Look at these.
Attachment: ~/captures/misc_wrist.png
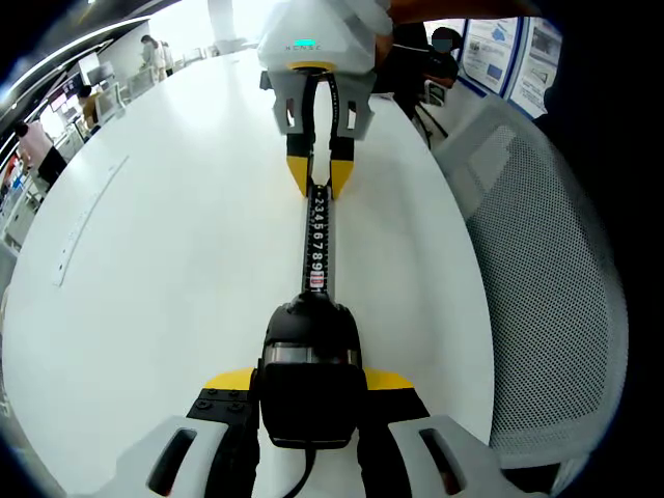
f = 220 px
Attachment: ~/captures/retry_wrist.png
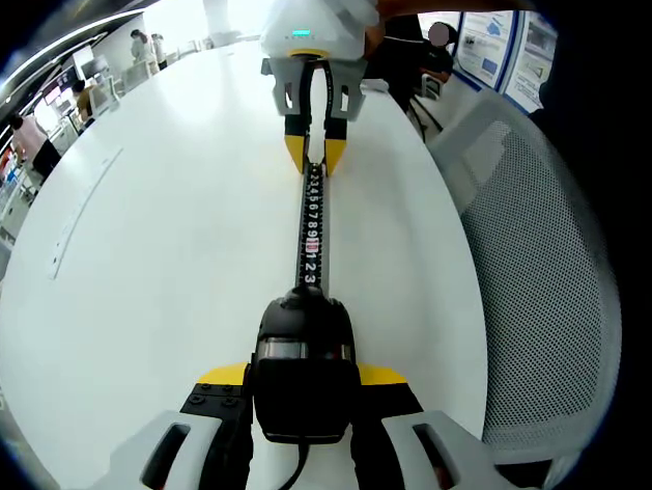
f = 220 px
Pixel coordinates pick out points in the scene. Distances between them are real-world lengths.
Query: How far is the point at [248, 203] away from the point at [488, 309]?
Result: 11.6 inches
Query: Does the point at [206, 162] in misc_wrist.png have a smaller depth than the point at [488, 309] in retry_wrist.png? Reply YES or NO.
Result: NO
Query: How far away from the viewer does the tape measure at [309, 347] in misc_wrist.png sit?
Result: 3.2 inches
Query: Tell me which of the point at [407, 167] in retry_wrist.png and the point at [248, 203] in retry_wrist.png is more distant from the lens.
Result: the point at [407, 167] in retry_wrist.png
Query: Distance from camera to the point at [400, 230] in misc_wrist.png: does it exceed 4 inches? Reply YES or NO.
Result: YES
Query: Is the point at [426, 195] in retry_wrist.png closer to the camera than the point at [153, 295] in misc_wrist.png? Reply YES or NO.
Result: NO
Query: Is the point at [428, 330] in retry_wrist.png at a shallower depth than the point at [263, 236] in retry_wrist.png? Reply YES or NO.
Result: YES
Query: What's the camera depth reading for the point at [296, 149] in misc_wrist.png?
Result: 7.2 inches
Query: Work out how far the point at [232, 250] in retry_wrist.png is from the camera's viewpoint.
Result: 7.3 inches
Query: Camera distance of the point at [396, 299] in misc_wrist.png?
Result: 7.0 inches
